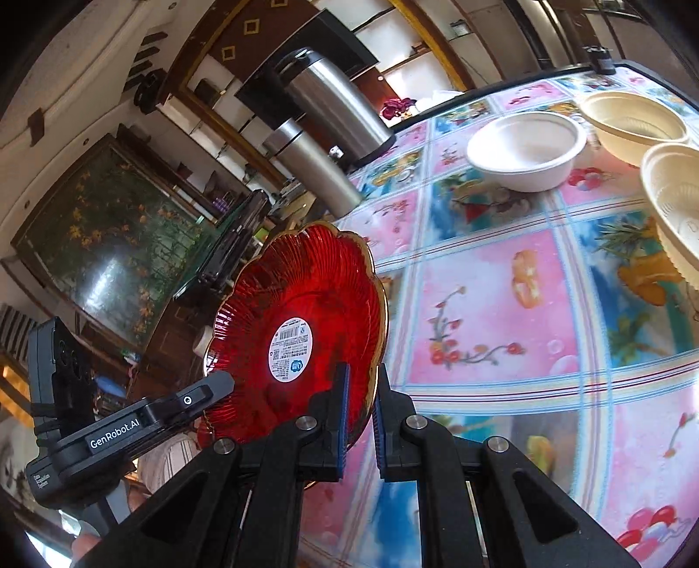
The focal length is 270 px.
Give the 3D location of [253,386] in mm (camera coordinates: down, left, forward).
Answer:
(65, 78, 186)

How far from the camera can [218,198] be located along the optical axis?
298.9 cm

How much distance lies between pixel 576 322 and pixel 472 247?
0.12m

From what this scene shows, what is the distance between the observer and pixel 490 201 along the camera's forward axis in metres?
0.24

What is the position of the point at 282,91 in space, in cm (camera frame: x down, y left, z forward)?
(-188.9, 67.4, 181.4)

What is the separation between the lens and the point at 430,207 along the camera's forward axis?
11.71 inches

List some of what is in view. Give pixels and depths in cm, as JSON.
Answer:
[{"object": "table", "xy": [502, 306], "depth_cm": 17.6}, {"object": "white bowl", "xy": [527, 148], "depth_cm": 22.1}]

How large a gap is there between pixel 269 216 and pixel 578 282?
2029 millimetres

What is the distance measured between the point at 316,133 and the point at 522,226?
265.4cm

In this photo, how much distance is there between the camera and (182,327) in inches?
95.89

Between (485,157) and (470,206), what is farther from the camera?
(470,206)

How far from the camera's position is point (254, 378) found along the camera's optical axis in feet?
0.62

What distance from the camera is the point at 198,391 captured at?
162 millimetres

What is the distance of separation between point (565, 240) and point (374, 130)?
46.7cm

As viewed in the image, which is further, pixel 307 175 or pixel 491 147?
pixel 307 175

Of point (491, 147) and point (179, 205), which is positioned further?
point (179, 205)

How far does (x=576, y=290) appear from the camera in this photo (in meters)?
0.14

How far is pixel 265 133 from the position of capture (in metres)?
2.30
